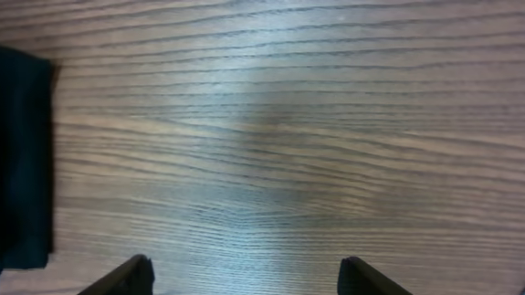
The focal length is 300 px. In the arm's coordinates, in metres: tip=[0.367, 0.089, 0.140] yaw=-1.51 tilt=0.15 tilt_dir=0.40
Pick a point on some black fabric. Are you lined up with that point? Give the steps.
Black fabric: pixel (3, 78)
Spot straight below the gripper: (255, 154)
Gap right in the image ≈ -0.194 m
Gap up in the image ≈ 0.059 m
Image right, in the arm's axes = (cos(yaw), sin(yaw)) = (cos(-1.51), sin(-1.51)) = (0.061, -0.998)
Image up, in the arm's axes = (-sin(yaw), cos(yaw)) = (0.998, 0.061)
Move = gap right · image right + gap up · image up = -0.194 · (0.061, -0.998) + 0.059 · (0.998, 0.061) = (0.047, 0.197) m
Goal = tip + move = (0.367, 0.089) + (0.047, 0.197) = (0.414, 0.286) m
Distance to move = √(0.047² + 0.197²) = 0.203 m
Lined up (within 0.02 m)? 0.203 ≥ 0.02, so no
